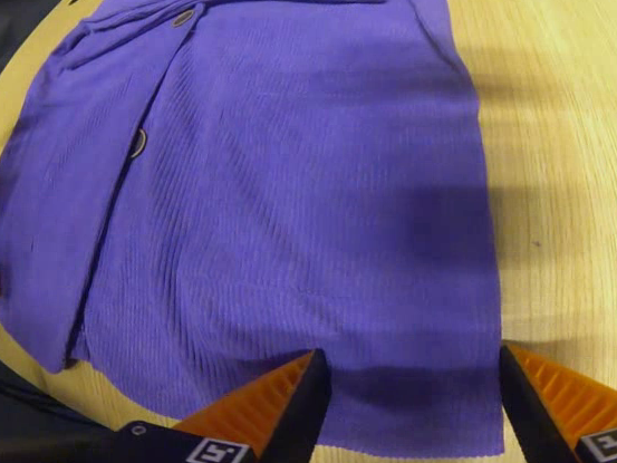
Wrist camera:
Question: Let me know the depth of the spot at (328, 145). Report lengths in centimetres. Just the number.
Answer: 16.0

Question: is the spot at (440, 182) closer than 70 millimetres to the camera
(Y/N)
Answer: N.

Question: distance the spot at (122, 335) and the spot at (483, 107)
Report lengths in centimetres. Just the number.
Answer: 22.7

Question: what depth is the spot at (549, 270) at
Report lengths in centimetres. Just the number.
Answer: 12.2

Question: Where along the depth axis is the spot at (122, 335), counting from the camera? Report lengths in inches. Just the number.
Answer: 6.4

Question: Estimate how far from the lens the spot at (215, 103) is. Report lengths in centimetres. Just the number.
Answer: 18.2

